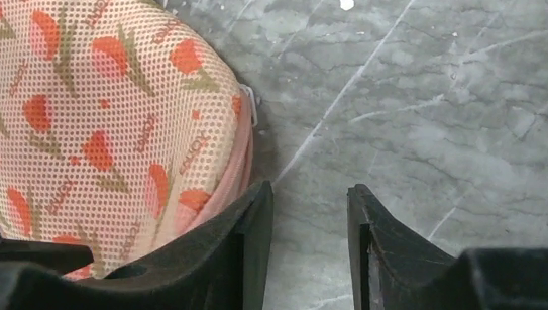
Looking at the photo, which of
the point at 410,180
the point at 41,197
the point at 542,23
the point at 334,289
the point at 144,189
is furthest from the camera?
the point at 41,197

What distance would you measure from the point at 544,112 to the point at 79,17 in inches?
9.61

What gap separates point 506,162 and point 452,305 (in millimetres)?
161

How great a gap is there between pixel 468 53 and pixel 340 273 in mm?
120

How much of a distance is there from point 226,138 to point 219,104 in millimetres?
17

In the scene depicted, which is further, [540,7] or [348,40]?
[348,40]

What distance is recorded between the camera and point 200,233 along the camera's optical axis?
10.0cm

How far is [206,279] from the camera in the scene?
0.244 ft

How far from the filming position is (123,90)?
245 millimetres

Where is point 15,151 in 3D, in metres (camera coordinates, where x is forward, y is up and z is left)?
(0.272, 0.002, 0.148)

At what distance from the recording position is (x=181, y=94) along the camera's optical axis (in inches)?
8.73

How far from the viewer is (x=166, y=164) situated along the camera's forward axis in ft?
0.75

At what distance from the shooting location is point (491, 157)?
0.583 ft

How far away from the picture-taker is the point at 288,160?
23.0 cm

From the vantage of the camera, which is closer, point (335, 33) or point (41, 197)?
point (335, 33)

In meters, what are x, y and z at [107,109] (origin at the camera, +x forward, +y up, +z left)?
(0.252, 0.025, 0.091)

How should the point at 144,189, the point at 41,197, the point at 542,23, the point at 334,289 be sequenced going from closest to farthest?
the point at 542,23, the point at 334,289, the point at 144,189, the point at 41,197

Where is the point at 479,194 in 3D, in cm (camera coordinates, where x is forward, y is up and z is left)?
(18.1, -1.7, -8.9)

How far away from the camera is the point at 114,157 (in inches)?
9.92

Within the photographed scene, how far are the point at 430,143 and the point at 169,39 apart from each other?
0.14 meters

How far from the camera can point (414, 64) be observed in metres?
0.19

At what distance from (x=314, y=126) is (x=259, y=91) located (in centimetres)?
3.8
